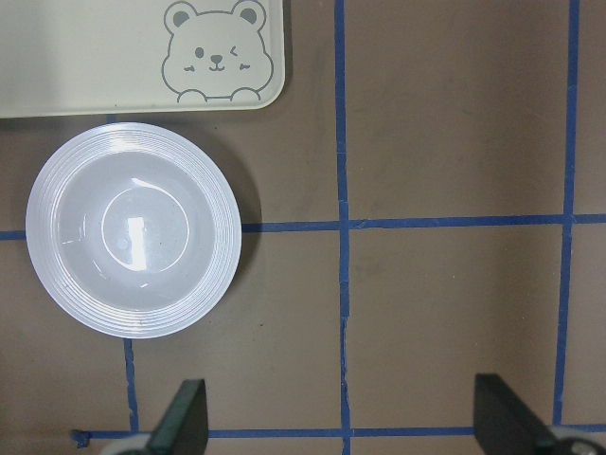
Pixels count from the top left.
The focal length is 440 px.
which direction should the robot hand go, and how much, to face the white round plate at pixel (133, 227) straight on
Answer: Left: 19.8 centimeters; up: 2.8 centimeters.
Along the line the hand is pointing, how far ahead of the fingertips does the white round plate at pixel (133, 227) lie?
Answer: 31.9 centimeters.
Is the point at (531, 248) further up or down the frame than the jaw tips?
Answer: Up.
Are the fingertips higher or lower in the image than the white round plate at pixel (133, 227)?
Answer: Lower.
